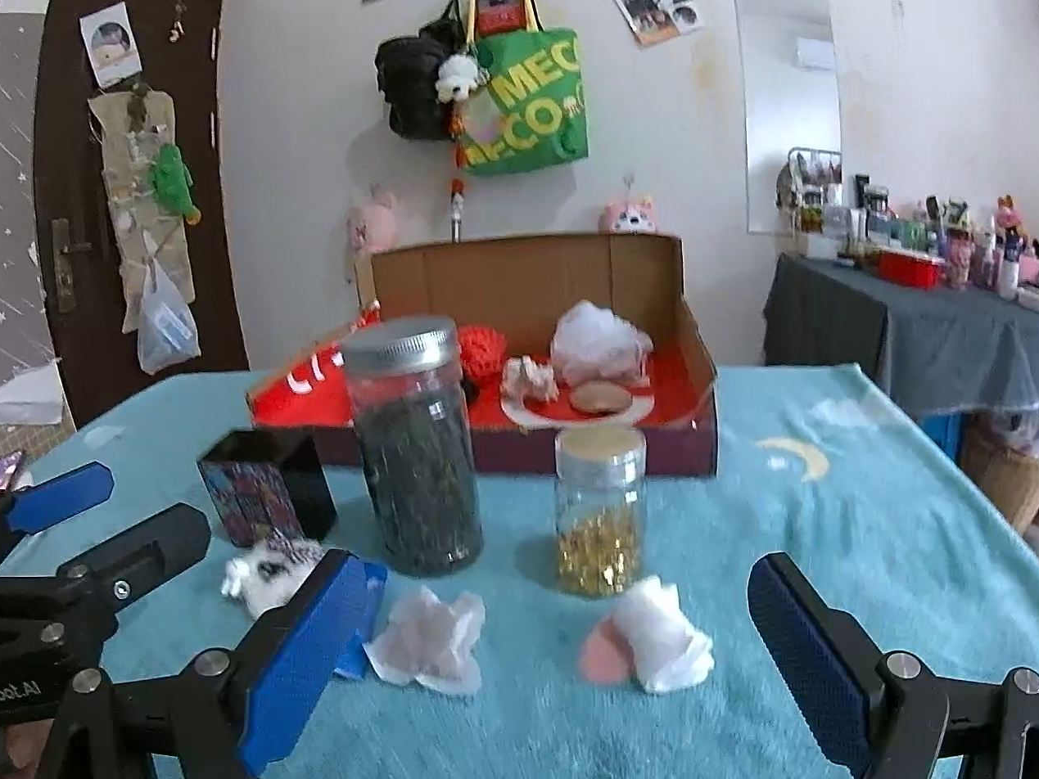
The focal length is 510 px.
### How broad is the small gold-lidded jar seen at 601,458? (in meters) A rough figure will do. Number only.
0.04

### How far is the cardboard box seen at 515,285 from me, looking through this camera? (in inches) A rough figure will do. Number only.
22

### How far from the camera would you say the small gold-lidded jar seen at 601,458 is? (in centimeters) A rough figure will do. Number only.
21

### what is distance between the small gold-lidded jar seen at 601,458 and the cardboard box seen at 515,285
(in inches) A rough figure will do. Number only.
15

